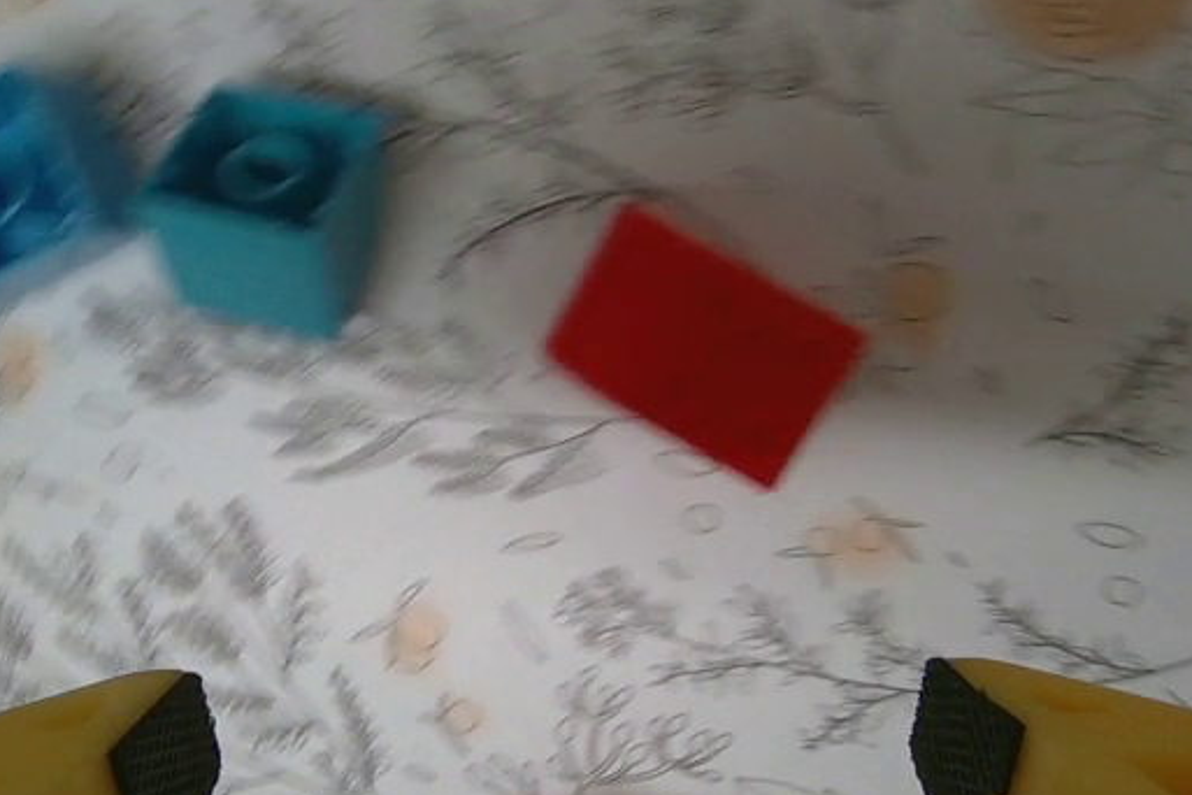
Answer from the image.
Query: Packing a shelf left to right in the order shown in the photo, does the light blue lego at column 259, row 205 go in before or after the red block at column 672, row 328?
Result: before
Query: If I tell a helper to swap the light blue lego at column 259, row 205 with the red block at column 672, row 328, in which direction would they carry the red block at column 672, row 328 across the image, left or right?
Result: left
